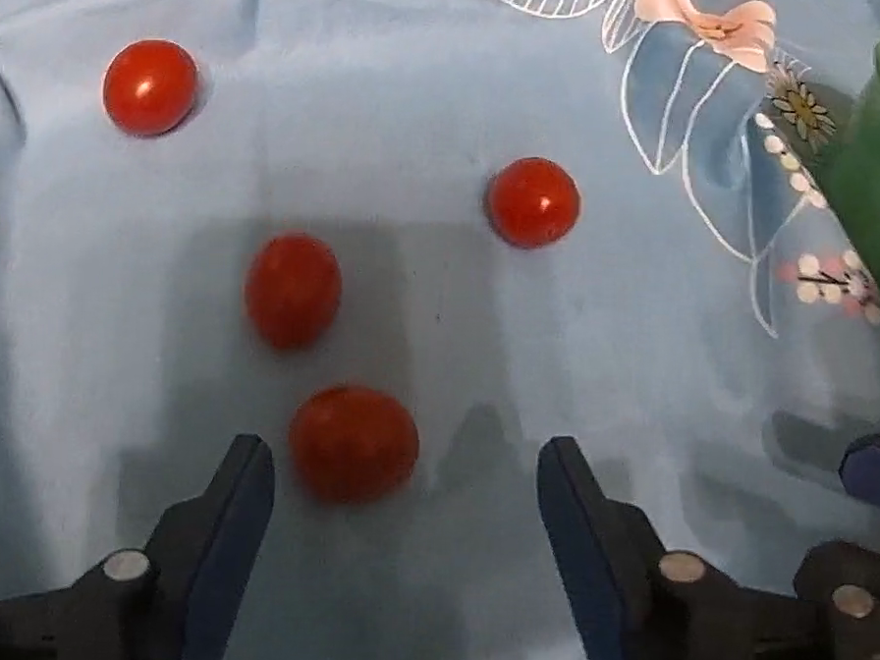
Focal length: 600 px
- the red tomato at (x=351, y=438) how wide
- The width across the red tomato at (x=351, y=438) works out to 28 millimetres.
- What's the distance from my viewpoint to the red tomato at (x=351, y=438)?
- From the viewpoint of this photo, the red tomato at (x=351, y=438) is 125 millimetres away.
